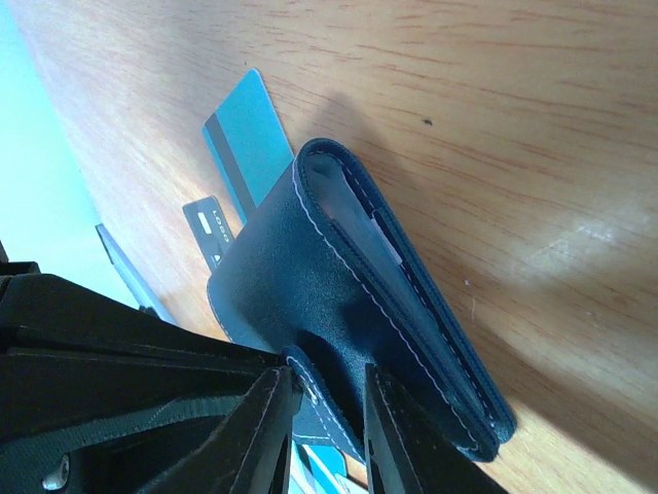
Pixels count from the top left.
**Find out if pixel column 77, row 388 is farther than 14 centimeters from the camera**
nope

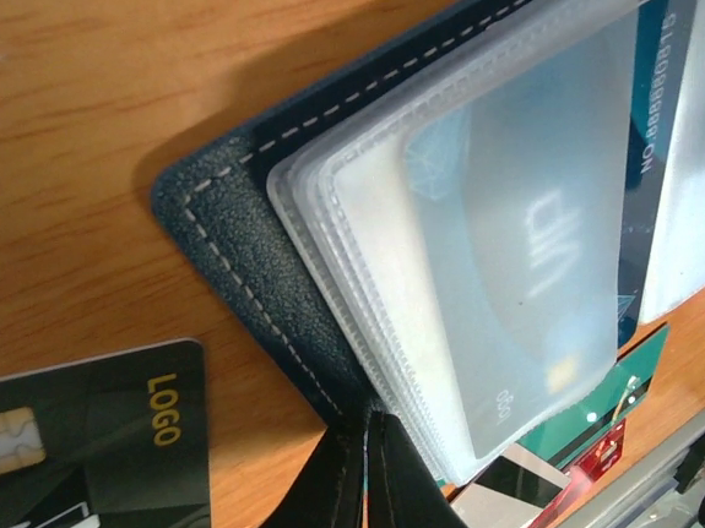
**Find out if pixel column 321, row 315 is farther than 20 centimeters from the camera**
nope

